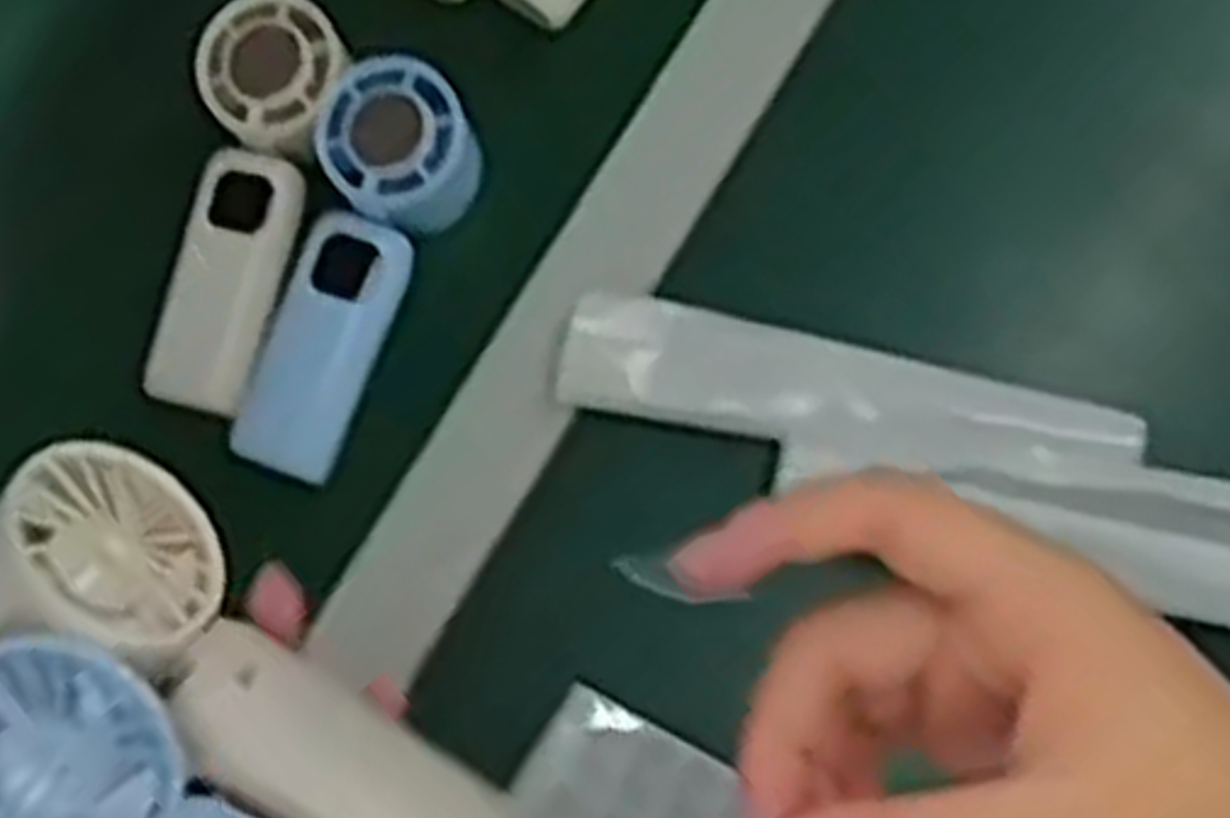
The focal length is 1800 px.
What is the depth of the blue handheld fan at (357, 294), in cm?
67.0
